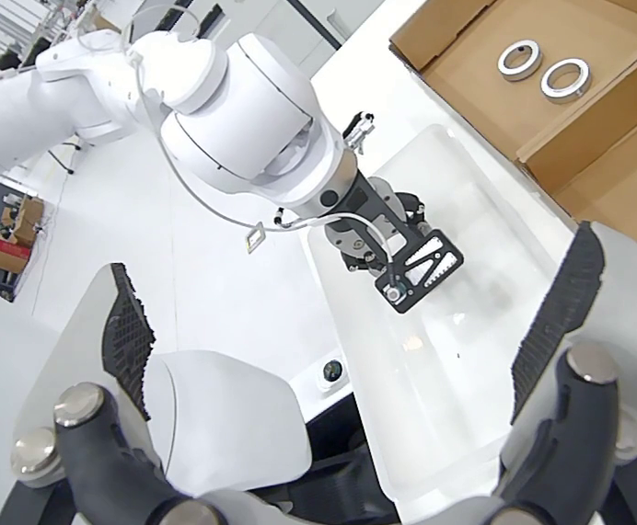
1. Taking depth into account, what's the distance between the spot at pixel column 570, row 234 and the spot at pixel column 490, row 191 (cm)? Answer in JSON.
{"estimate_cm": 10.8}
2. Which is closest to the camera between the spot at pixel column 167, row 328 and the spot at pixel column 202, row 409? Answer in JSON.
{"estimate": "spot at pixel column 202, row 409"}
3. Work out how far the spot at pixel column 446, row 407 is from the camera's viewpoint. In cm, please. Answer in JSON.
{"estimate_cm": 42.4}
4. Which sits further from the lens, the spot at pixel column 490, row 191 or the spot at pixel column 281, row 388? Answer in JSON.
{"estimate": "spot at pixel column 281, row 388"}
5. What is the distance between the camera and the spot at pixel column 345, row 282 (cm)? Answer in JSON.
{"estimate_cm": 56.6}
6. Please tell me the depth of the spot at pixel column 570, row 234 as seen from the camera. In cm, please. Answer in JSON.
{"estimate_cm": 39.3}
